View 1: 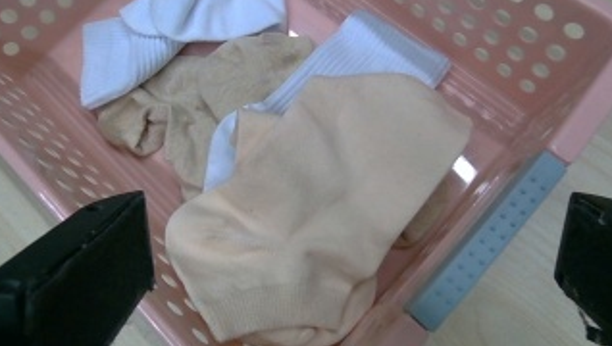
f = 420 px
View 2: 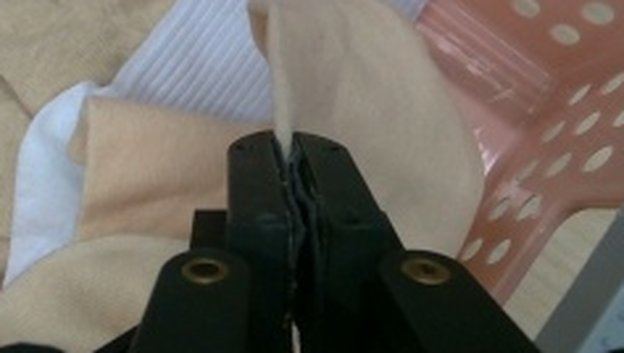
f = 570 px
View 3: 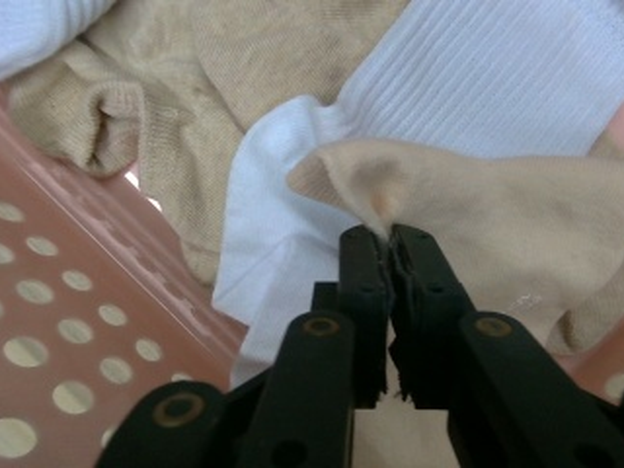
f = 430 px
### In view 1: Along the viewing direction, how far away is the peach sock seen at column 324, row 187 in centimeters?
That's 20.8 cm.

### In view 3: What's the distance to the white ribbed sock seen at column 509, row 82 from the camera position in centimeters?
12.0 cm from the camera.

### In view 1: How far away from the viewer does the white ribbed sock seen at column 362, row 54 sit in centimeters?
That's 24.9 cm.

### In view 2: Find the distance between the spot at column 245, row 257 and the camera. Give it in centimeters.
Maybe 8.0 cm.

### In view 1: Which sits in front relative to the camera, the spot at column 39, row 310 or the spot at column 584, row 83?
the spot at column 39, row 310

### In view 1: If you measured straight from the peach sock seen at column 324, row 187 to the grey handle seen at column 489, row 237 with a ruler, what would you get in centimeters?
It's about 8.5 cm.

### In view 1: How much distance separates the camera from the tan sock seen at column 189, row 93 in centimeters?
About 25.9 cm.

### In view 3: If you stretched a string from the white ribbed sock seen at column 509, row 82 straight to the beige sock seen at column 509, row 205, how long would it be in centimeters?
roughly 4.2 cm

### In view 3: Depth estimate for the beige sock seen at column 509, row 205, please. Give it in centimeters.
Roughly 10.3 cm from the viewpoint.

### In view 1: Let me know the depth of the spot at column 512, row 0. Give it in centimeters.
It's roughly 18.9 cm from the lens.

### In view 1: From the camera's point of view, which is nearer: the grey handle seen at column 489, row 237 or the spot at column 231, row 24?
The grey handle seen at column 489, row 237.

